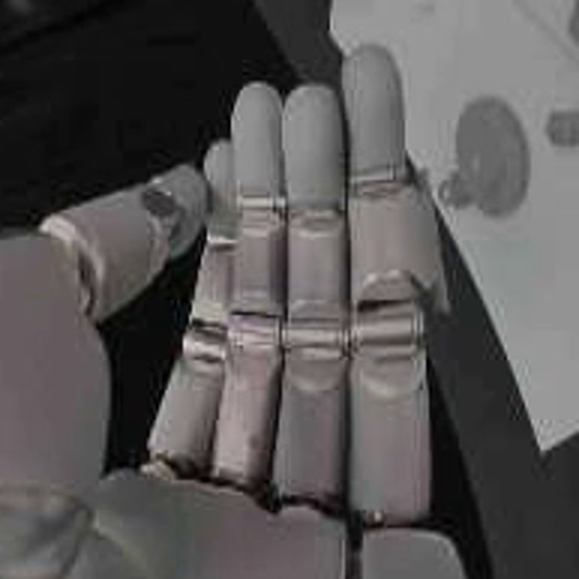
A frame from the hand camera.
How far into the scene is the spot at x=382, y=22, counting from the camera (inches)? 13.3in
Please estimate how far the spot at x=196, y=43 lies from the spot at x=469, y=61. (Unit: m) 1.070m
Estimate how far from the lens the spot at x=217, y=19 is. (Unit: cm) 117.6cm
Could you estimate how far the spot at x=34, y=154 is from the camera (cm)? 91.5cm
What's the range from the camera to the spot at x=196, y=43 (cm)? 113.2cm
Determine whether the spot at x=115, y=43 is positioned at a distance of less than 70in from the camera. yes
